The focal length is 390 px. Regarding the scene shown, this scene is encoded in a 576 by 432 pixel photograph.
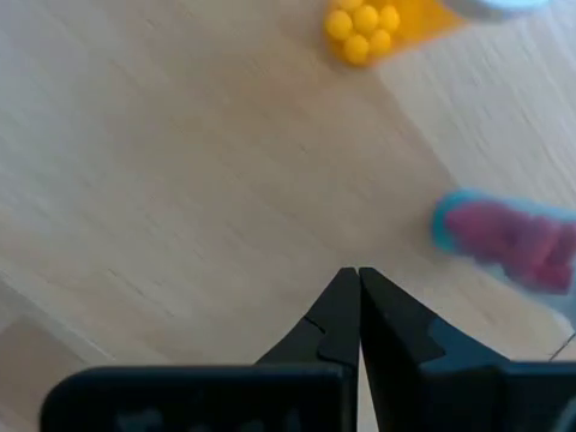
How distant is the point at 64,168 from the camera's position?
0.341ft

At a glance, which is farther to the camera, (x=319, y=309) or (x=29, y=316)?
(x=29, y=316)

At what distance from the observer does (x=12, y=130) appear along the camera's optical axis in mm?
100

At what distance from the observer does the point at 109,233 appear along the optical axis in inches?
4.28

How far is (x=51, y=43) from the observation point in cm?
9.8

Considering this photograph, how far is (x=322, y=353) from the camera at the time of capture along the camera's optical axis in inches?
2.37

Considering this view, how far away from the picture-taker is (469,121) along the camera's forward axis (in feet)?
0.40

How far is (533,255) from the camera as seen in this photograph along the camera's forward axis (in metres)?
0.08

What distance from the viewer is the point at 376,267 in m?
0.12

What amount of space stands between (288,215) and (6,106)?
74 mm

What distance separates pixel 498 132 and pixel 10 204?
0.14 meters

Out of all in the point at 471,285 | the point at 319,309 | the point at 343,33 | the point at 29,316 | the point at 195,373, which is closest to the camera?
the point at 195,373

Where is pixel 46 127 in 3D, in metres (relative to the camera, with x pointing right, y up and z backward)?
(-0.059, 0.022, -0.101)

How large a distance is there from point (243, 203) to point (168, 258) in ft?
0.09

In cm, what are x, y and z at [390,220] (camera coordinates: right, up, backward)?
(3.3, -0.1, -12.3)

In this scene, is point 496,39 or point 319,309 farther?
point 496,39

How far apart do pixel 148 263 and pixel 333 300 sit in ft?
0.19
